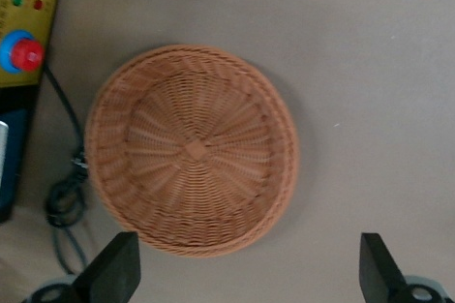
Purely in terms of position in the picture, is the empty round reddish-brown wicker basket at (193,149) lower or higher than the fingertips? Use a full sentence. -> The empty round reddish-brown wicker basket at (193,149) is higher in the picture.
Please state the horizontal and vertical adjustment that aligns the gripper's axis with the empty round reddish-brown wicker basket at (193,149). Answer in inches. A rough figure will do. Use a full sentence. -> To line the gripper up with the empty round reddish-brown wicker basket at (193,149) in its own frame, it should move 4 in to the left and 2 in down.
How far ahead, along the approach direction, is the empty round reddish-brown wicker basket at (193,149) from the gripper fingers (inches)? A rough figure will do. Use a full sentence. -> Along the gripper's pointing direction, the empty round reddish-brown wicker basket at (193,149) lies ahead of the fingertips by 15 in.
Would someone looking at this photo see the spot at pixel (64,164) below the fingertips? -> No.
